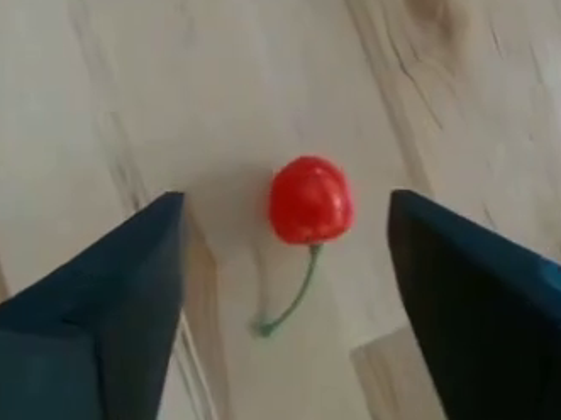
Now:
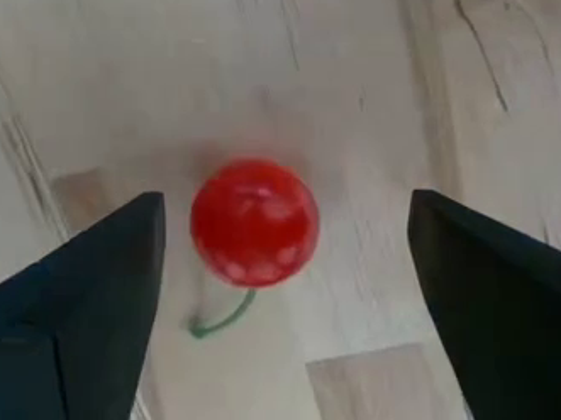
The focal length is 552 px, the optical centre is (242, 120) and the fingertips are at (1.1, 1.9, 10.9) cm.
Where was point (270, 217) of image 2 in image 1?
[327, 186]
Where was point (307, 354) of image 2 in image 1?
[351, 342]
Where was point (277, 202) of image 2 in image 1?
[329, 180]
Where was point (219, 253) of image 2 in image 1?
[292, 221]
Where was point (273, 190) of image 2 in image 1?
[326, 169]
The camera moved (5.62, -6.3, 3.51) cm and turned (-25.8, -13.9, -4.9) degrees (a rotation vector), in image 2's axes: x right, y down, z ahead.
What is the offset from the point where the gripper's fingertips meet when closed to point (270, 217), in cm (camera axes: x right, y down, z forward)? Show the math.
In image 1: (327, 186)
Lens distortion: small
With the camera's turn undone = (327, 186) rotated by (25.8, 13.9, 4.9) degrees = (487, -61)
Shift in y = -61 - 217 = -278 px
Pixels from centre = -61 - 120 = -181 px
Depth = (focal length * move down - pixels from centre * move ahead) / shift = (552 * (-6.3) - (-181) * 3.51) / (-278) = (-3477.6 - (-635.31)) / (-278) = -2842.29 / (-278) = 10.2 cm
Right of the camera = (x - centre x) * depth / focal length = (270 - 242) * 10.2 / 552 = 0.5 cm
Down from the camera = (y - centre y) * depth / focal length = (217 - 120) * 10.2 / 552 = 1.8 cm
Offset = (right, down, depth) - fingertips = (0.5, 1.8, 10.2) - (1.1, 1.9, 10.9) = (-0.6, -0.1, -0.7) cm
Between the fingers? yes
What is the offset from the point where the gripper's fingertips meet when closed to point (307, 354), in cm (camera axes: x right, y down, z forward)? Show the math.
In image 1: (351, 342)
Lens distortion: small
With the camera's turn undone = (351, 342) rotated by (25.8, 13.9, 4.9) degrees = (478, 102)
Shift in y = 102 - 354 = -252 px
Pixels from centre = 102 - 120 = -18 px
Depth = (focal length * move down - pixels from centre * move ahead) / shift = (552 * (-6.3) - (-18) * 3.51) / (-252) = (-3477.6 - (-63.18)) / (-252) = -3414.42 / (-252) = 13.5 cm
Right of the camera = (x - centre x) * depth / focal length = (307 - 242) * 13.5 / 552 = 1.6 cm
Down from the camera = (y - centre y) * depth / focal length = (354 - 120) * 13.5 / 552 = 5.7 cm
Offset = (right, down, depth) - fingertips = (1.6, 5.7, 13.5) - (1.1, 1.9, 10.9) = (0.5, 3.8, 2.6) cm
Between the fingers? no
